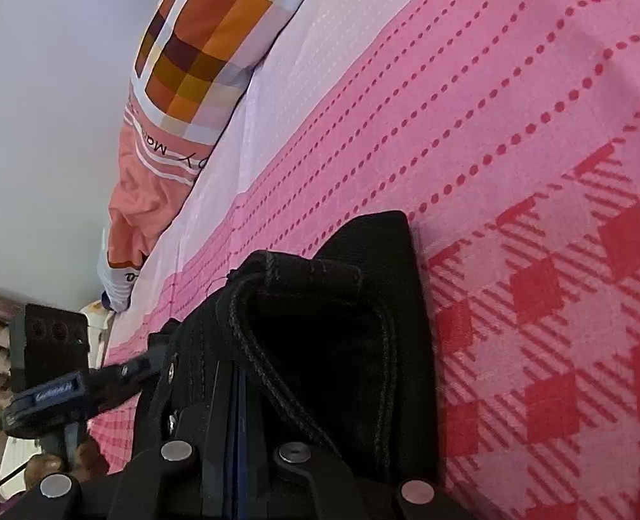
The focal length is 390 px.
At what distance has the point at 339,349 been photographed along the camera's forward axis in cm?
10.7

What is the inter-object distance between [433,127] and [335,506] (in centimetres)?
11.1

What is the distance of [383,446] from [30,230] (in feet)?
3.314

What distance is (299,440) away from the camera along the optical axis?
8.7 cm

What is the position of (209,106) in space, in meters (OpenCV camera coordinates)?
(-0.114, -0.167, 0.389)

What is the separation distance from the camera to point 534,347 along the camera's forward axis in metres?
0.073

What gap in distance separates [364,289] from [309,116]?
0.141 meters

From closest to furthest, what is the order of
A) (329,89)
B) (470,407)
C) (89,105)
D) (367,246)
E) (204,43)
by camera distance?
1. (470,407)
2. (367,246)
3. (329,89)
4. (204,43)
5. (89,105)

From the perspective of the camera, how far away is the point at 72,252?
2.849 feet

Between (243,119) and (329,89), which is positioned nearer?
(329,89)

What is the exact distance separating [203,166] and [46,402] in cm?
33.4

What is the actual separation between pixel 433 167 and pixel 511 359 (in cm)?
6.4

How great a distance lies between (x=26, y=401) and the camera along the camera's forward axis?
209mm

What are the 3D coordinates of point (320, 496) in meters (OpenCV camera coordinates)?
(0.002, 0.045, 0.066)

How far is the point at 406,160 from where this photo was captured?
12.9cm

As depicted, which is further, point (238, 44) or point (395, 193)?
point (238, 44)

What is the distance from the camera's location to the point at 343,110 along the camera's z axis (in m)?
0.181

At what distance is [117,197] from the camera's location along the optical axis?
0.552 m

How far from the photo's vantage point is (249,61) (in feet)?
1.162

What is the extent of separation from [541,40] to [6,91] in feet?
2.443

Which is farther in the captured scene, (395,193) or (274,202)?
(274,202)

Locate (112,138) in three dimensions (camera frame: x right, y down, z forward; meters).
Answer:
(-0.358, -0.221, 0.600)

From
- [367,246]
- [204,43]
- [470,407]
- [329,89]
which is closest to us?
[470,407]
